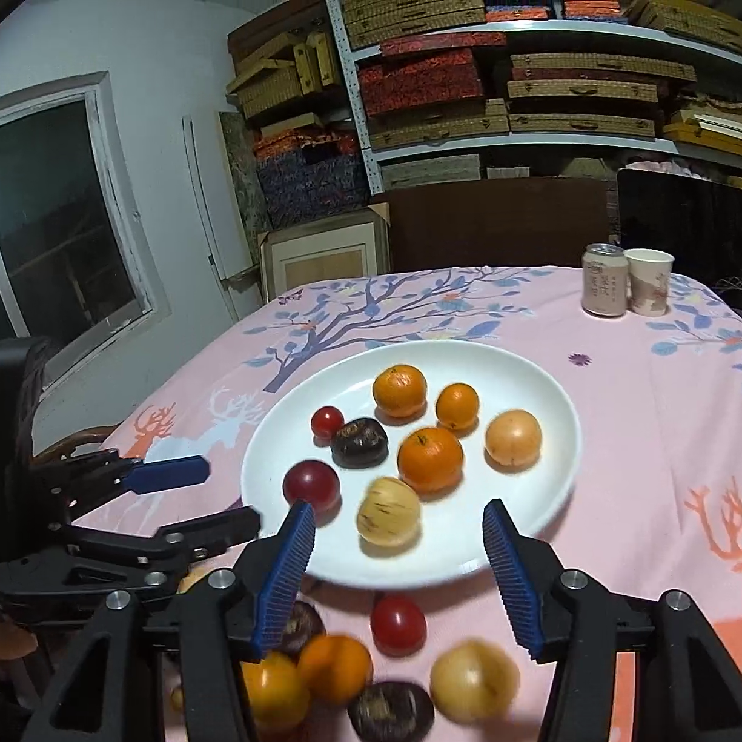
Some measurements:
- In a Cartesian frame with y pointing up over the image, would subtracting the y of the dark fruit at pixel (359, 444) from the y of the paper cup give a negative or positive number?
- Positive.
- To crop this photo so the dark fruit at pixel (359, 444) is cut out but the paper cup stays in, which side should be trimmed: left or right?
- Left.
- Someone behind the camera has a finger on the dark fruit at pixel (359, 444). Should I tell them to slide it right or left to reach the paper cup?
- Right.
